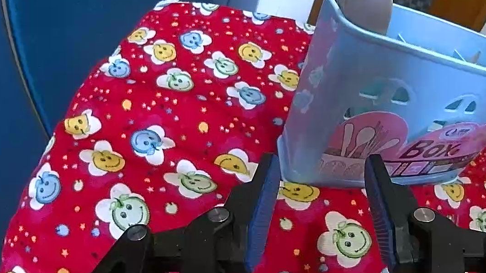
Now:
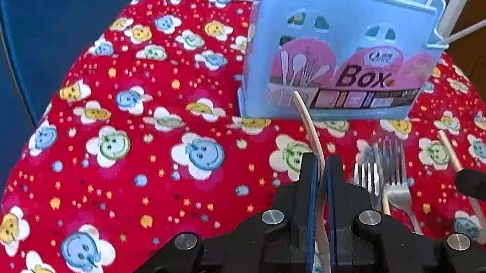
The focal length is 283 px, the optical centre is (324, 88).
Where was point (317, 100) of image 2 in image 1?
hidden
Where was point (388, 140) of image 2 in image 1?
[441, 211]
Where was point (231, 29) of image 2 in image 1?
[269, 54]
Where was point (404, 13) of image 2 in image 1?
out of view
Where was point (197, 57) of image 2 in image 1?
[229, 91]
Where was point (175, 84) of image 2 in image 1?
[203, 126]
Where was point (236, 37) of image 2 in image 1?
[275, 65]
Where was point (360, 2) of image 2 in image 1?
[451, 74]
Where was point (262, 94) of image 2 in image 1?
[313, 163]
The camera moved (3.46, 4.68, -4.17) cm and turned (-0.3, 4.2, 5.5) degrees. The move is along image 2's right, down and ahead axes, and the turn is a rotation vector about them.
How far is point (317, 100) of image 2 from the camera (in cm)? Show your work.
In image 1: hidden, so can't triangulate
Depth ≈ 24.8 cm
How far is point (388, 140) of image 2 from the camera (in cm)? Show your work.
In image 1: (441, 211)
Lens distortion: too large to triangulate
Depth ≈ 26.8 cm
